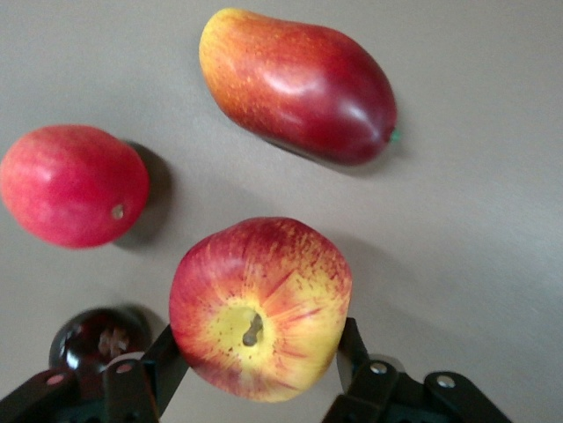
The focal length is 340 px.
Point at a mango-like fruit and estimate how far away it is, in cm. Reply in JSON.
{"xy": [299, 84], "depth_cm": 16.4}
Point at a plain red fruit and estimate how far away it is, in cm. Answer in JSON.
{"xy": [72, 185], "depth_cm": 18.2}
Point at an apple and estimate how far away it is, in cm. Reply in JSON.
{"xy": [262, 309], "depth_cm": 11.7}
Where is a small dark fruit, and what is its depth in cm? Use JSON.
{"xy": [98, 339], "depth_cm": 20.8}
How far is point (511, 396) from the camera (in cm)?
20.9
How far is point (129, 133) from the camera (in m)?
0.246
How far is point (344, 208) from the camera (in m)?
0.219
